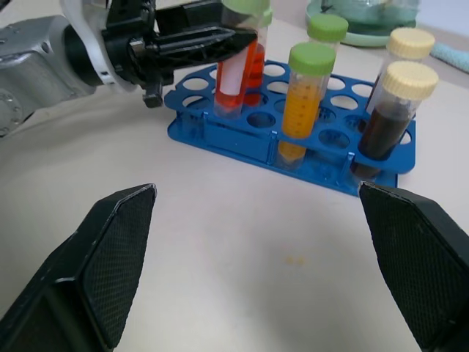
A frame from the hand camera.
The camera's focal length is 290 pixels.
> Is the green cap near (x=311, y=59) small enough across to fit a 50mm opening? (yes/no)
yes
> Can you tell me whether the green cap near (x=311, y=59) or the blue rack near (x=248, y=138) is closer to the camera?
That's the green cap.
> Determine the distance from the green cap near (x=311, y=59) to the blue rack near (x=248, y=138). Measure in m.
Just about 0.098m.
